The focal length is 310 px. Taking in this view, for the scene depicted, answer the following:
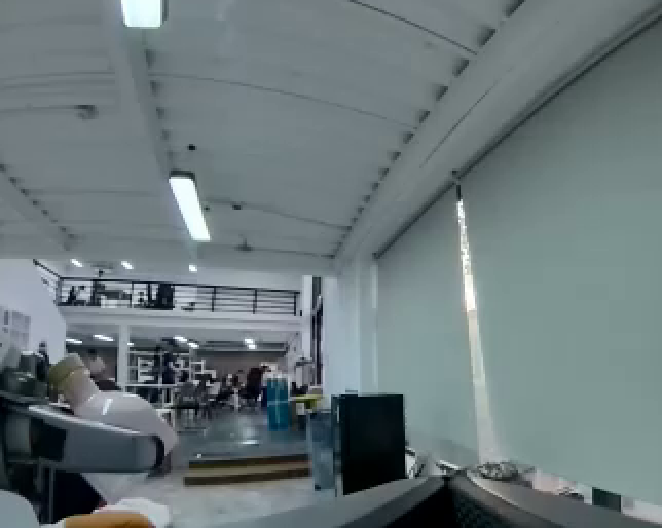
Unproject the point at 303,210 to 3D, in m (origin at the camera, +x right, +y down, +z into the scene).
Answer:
(-0.301, -0.568, 3.502)

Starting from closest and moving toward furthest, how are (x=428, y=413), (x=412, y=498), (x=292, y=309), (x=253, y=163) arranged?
(x=412, y=498) → (x=428, y=413) → (x=253, y=163) → (x=292, y=309)

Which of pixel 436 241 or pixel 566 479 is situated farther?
pixel 436 241

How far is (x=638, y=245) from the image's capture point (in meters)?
0.749

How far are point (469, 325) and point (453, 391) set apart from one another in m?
0.490

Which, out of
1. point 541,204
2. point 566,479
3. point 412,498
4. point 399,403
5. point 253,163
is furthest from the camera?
point 253,163

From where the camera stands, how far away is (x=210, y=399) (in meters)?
4.995

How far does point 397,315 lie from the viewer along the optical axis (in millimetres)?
2852

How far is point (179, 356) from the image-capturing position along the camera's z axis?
5072 mm

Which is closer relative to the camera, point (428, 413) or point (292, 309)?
point (428, 413)

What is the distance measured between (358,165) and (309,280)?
2600mm

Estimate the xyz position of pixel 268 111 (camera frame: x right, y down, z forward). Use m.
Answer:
(-0.468, -1.040, 2.212)

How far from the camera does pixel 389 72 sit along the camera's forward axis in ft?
5.962

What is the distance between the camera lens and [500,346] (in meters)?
1.429

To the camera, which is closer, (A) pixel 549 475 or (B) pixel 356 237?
(A) pixel 549 475

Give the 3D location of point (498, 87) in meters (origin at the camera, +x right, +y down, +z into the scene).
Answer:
(0.797, -0.987, 1.422)

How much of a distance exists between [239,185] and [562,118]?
267.2 cm

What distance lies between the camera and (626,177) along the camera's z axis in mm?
830

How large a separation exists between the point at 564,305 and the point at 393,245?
2.159 metres

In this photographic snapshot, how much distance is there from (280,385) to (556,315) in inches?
188.11

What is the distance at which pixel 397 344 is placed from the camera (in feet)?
9.135

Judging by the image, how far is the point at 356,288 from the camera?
3655mm

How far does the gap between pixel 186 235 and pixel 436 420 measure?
3.613m
